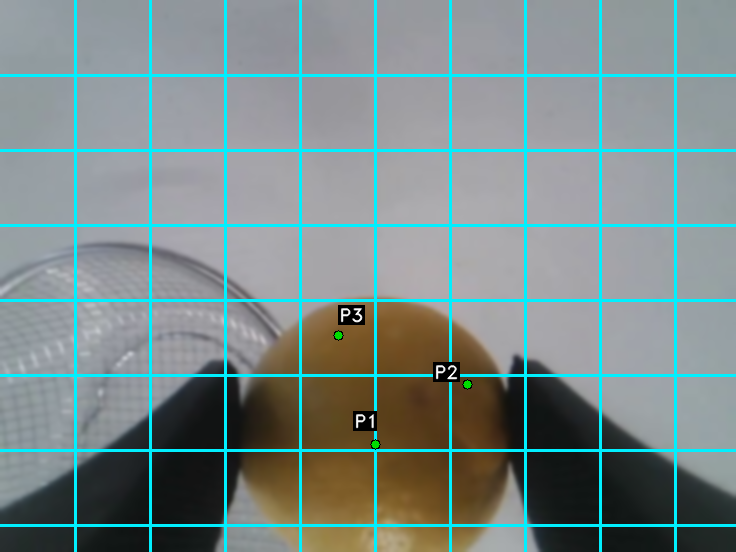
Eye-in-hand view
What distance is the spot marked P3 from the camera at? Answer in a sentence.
The spot marked P3 sits 115 millimeters from the camera.
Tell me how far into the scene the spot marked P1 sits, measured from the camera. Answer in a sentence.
The camera sees the spot marked P1 at a depth of 102 millimeters.
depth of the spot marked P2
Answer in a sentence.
From the viewpoint of this photo, the spot marked P2 is 110 millimeters away.
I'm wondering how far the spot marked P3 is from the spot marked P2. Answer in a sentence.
The distance separating the spot marked P2 and the spot marked P3 is roughly 27 millimeters.
